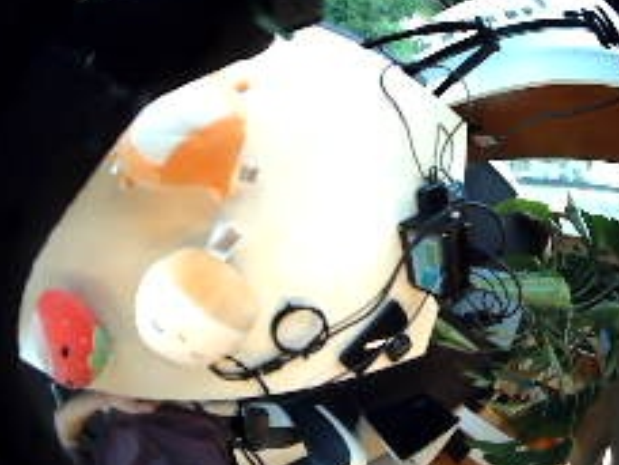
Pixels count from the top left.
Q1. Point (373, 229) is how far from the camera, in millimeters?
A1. 302 millimeters

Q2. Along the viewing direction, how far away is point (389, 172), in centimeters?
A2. 30.1 centimeters

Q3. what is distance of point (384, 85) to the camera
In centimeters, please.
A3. 27.7 centimeters

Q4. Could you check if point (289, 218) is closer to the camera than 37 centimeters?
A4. yes

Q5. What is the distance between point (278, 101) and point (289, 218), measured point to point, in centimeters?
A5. 15.3 centimeters

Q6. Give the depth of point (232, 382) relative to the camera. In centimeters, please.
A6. 25.5 centimeters

